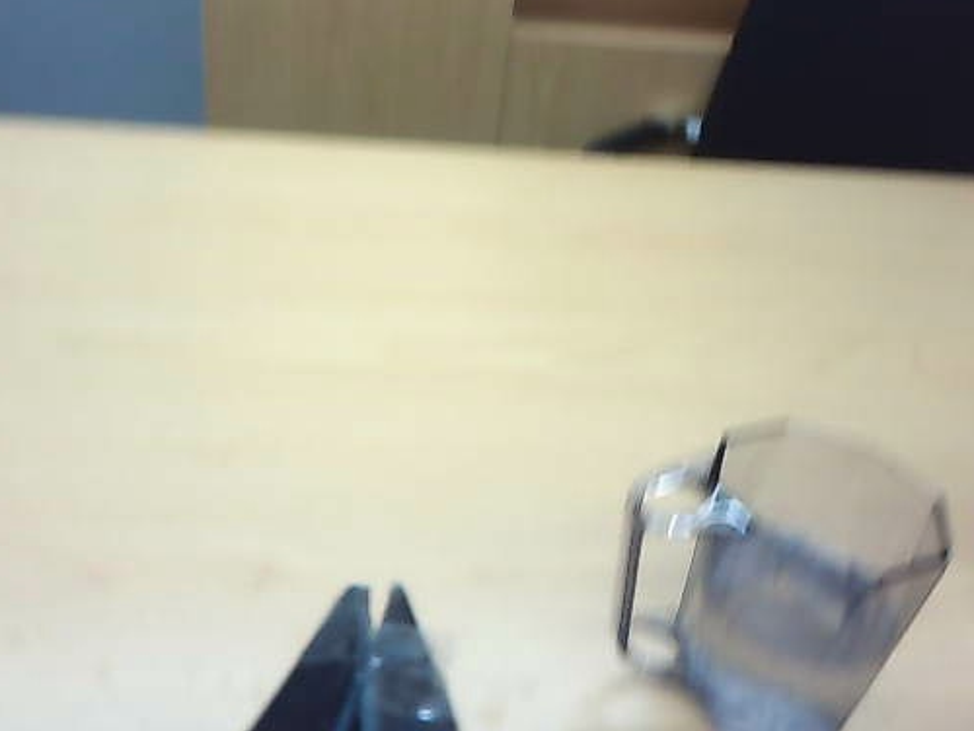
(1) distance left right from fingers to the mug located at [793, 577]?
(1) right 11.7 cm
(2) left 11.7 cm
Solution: (1) right 11.7 cm
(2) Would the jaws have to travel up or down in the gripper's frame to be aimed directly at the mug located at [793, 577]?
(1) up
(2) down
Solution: (2) down
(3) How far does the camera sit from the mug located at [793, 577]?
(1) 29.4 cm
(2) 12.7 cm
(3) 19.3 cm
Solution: (1) 29.4 cm
